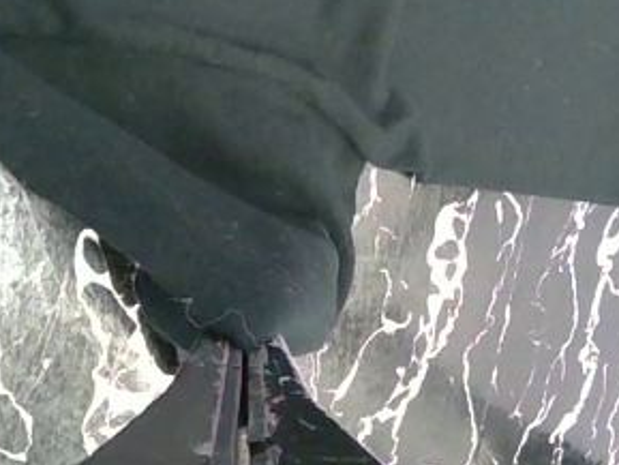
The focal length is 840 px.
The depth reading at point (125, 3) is 25.3cm.
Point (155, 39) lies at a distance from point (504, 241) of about 20.8cm.
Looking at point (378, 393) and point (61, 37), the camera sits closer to point (61, 37).
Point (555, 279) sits 43.5cm from the camera.
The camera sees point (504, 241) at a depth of 40.0cm.
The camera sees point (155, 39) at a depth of 26.2cm.
